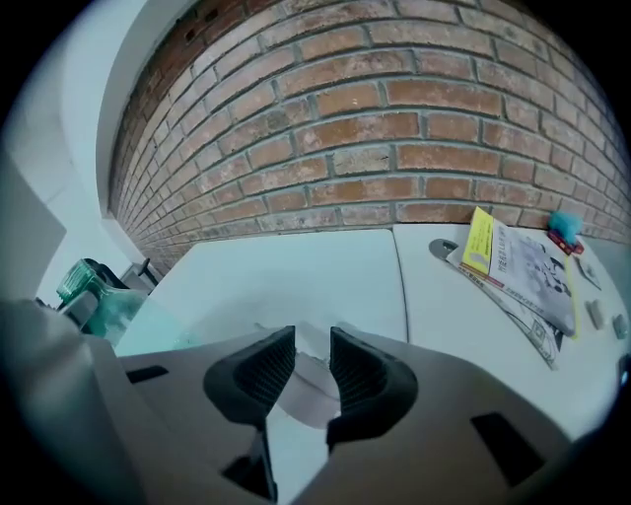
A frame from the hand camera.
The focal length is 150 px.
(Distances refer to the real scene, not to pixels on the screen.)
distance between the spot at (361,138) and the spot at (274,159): 18.6 cm
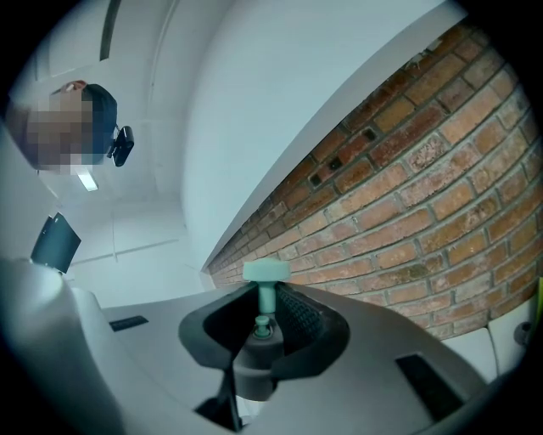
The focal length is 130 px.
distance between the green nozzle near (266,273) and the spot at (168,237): 274.9 cm
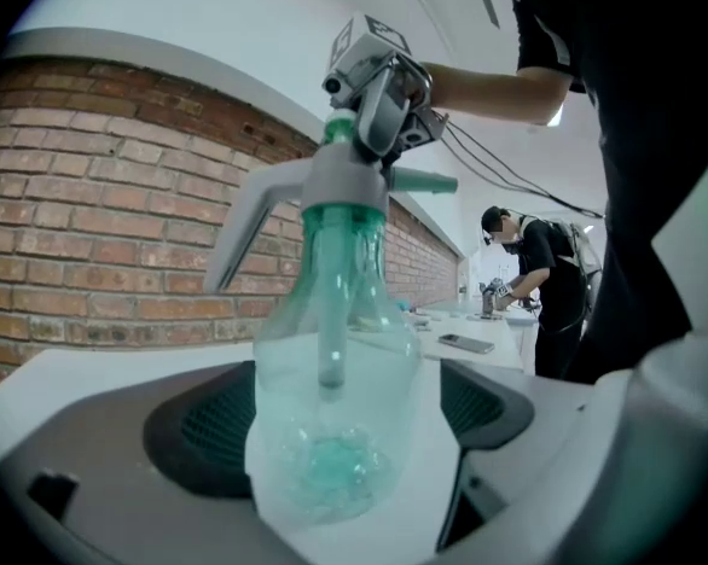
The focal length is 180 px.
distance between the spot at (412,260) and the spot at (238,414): 134.3 cm
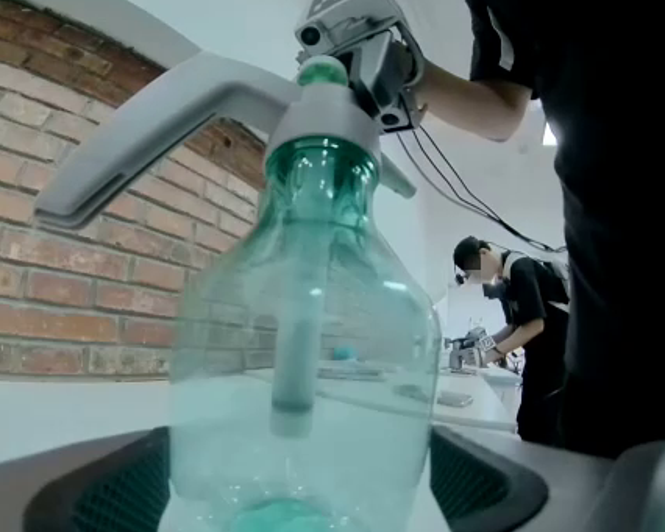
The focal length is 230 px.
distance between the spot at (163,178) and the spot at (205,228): 14.8 cm
